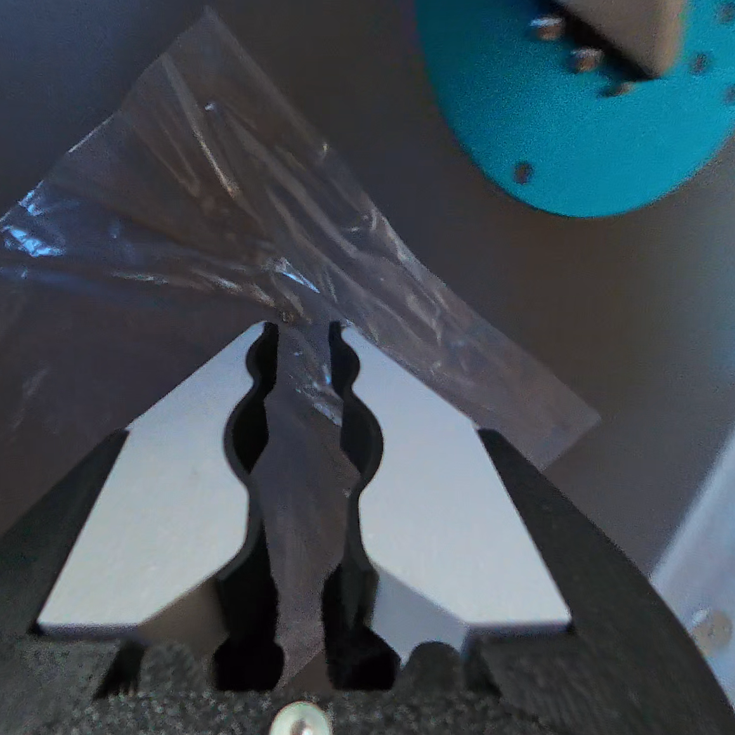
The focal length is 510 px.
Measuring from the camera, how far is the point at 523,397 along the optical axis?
0.645 feet

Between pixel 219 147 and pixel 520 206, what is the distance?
10.3cm

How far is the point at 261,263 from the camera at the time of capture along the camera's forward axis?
163mm

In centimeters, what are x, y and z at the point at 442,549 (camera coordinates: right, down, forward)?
(1.0, 2.6, 7.3)

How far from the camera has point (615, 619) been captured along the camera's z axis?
6.7cm

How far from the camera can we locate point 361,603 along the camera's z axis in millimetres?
73

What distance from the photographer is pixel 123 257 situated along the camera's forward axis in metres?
0.151

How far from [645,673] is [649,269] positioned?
17.3cm

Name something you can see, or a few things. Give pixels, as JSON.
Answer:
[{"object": "clear plastic bag", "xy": [196, 203]}]

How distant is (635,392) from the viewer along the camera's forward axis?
0.209 meters

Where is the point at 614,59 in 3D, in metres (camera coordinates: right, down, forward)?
(0.045, -0.058, 0.105)

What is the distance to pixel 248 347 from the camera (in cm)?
11.8

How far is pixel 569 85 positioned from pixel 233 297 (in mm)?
105

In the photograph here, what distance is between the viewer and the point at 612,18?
3.82 inches
